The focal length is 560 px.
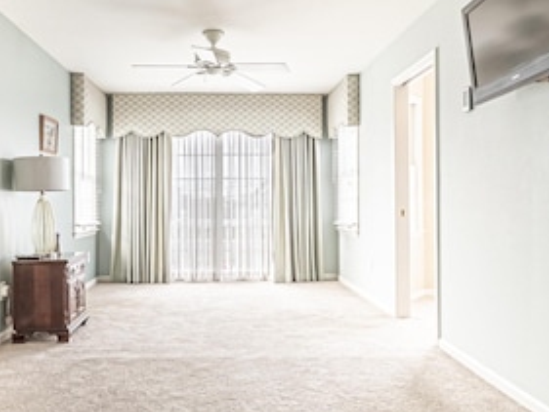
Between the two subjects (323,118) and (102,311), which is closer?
(102,311)

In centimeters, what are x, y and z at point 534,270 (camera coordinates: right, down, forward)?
(124, 31, 281)

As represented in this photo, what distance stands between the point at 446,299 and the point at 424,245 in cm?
312

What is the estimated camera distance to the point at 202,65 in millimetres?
5071

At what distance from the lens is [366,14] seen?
168 inches

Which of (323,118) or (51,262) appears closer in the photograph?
(51,262)

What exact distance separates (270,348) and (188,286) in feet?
10.1

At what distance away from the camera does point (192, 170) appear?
732cm

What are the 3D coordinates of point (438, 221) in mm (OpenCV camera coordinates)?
(1122, 104, 3981)

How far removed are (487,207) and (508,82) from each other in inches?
32.8

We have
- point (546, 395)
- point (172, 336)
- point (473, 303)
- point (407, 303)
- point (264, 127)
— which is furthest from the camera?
point (264, 127)

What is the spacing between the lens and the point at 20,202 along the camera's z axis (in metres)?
4.33

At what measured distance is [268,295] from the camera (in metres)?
6.16

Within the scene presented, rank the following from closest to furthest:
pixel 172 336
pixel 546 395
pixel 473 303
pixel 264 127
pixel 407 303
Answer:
pixel 546 395, pixel 473 303, pixel 172 336, pixel 407 303, pixel 264 127

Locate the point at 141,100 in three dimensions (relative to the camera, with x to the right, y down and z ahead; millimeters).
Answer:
(-1717, -1352, 7002)

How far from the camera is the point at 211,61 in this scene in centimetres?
503

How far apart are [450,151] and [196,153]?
4139 millimetres

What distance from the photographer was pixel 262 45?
16.4 ft

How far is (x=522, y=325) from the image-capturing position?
2920 millimetres

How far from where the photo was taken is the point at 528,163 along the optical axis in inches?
112

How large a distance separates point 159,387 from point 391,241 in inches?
109

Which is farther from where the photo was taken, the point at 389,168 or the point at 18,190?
the point at 389,168

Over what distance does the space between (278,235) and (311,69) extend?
7.47 ft
